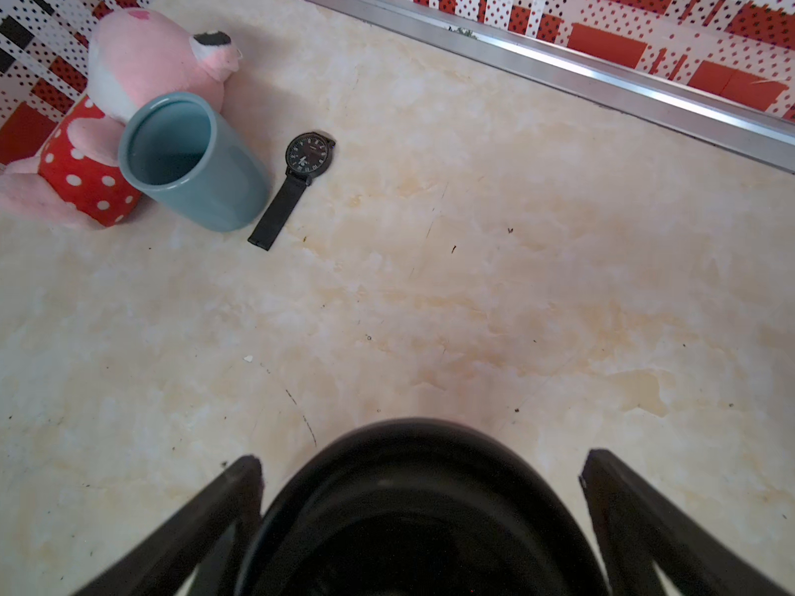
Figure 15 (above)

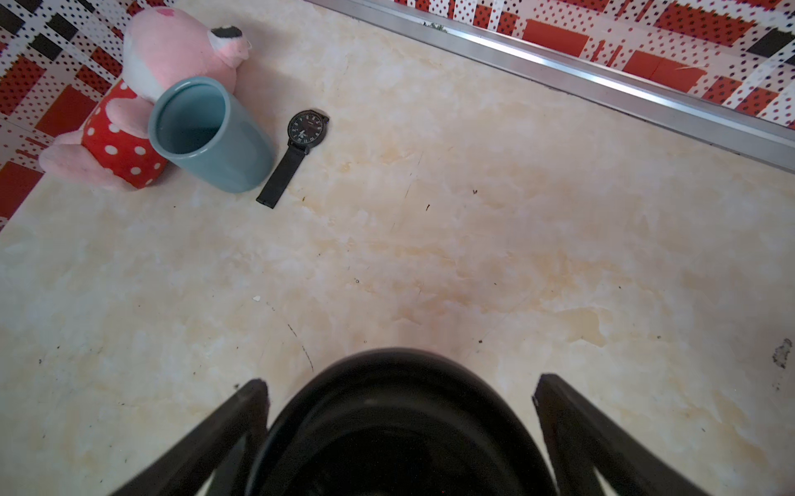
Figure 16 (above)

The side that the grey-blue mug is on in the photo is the left.
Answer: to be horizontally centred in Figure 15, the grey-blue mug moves right.
